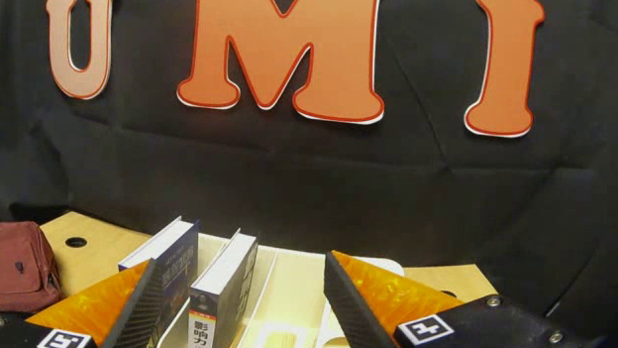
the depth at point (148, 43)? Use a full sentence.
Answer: Relative to the camera, point (148, 43) sits at a depth of 0.517 m.
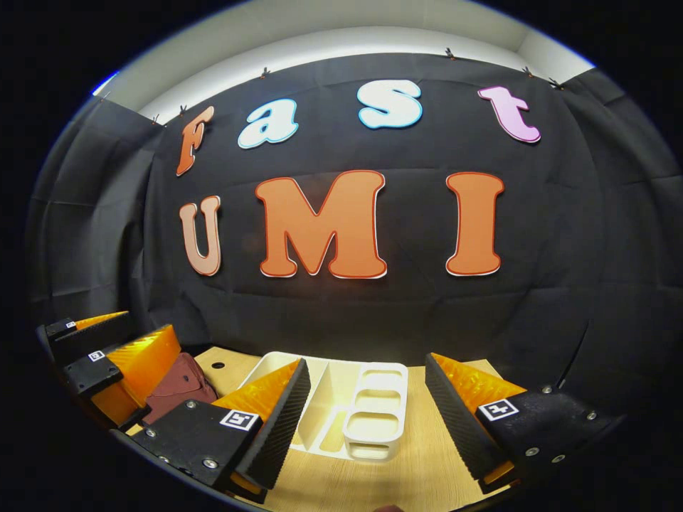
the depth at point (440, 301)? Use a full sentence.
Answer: Relative to the camera, point (440, 301) sits at a depth of 0.593 m.
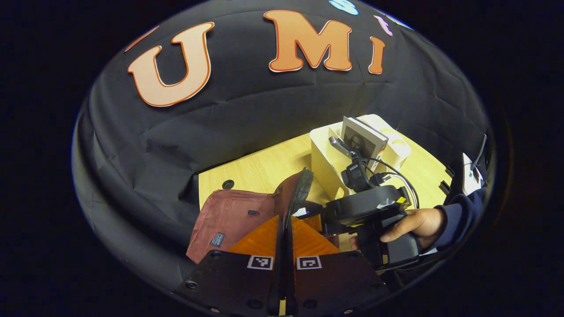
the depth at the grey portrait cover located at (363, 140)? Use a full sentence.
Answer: Relative to the camera, the grey portrait cover located at (363, 140) sits at a depth of 0.351 m.
